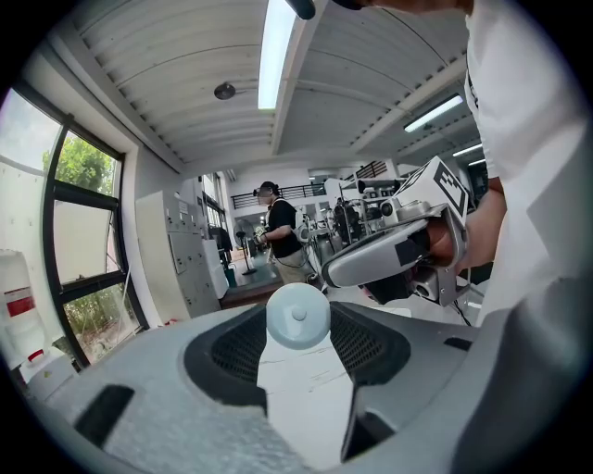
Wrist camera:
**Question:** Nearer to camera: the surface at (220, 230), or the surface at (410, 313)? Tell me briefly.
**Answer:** The surface at (410, 313), it seems.

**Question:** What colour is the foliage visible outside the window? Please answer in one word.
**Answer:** Green

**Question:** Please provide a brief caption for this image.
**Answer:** Fisheye view of a workshop interior

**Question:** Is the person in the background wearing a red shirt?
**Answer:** No, it is black.

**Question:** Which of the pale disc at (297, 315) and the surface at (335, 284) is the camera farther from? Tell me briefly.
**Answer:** My answer is the surface at (335, 284).

